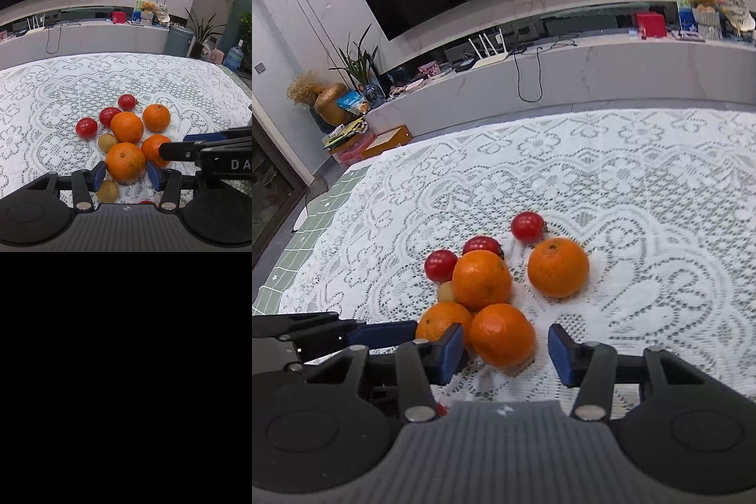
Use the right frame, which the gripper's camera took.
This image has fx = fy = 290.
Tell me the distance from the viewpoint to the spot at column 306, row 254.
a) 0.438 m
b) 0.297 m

a

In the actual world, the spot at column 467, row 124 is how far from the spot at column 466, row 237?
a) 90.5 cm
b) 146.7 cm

b

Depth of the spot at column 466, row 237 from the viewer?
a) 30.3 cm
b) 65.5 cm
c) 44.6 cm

a

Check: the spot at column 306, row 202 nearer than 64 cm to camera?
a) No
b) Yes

a

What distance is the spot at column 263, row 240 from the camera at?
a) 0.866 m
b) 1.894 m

b

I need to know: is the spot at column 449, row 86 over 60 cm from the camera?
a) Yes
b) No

a

